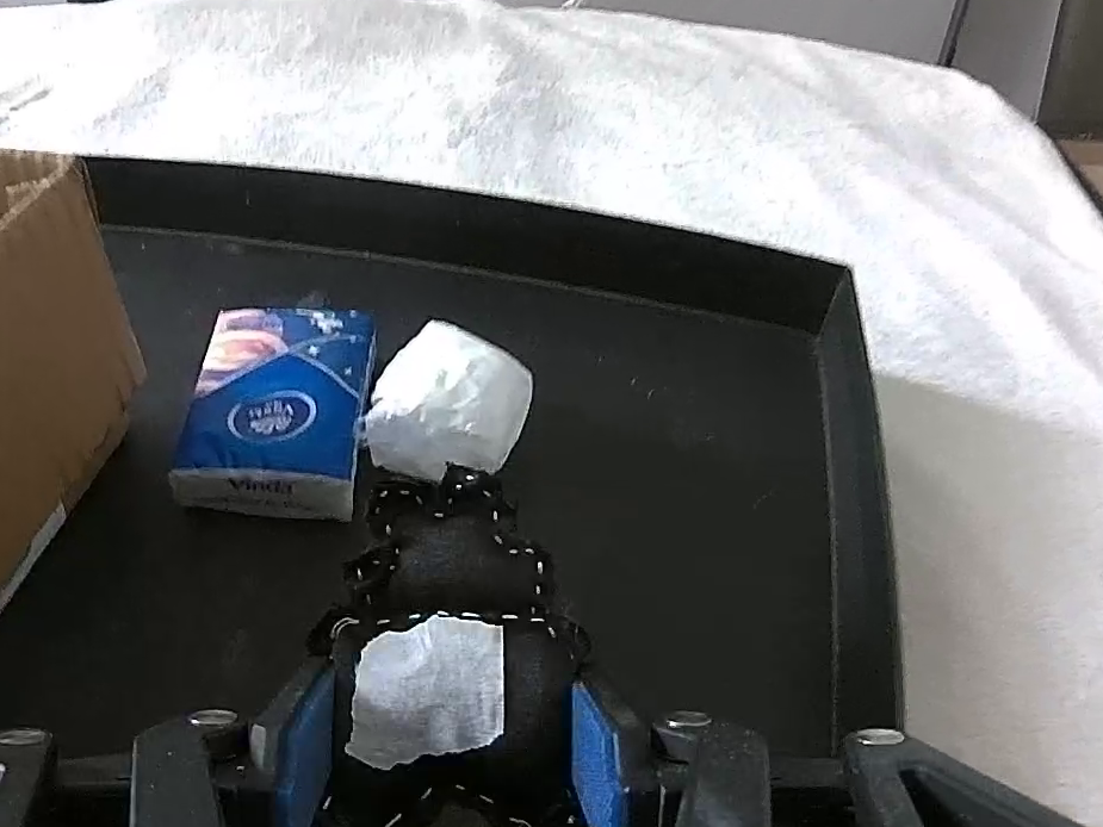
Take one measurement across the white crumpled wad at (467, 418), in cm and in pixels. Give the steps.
Actual size ~ 4.0 cm
Edge pixels: (377, 380), (517, 440)
Size in the image = sqrt((517 - 377)**2 + (440 - 380)**2) = 152 px
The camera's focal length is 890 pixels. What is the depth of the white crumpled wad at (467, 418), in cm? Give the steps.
Distance from the camera = focal length * actual size / size in the image = 890 * 4.0 / 152 = 23.4 cm
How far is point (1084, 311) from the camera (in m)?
0.306
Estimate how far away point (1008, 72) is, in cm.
105.0
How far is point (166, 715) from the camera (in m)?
0.183
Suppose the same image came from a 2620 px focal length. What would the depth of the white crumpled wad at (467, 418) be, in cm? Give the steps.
Distance from the camera = focal length * actual size / size in the image = 2620 * 4.0 / 152 = 68.9 cm
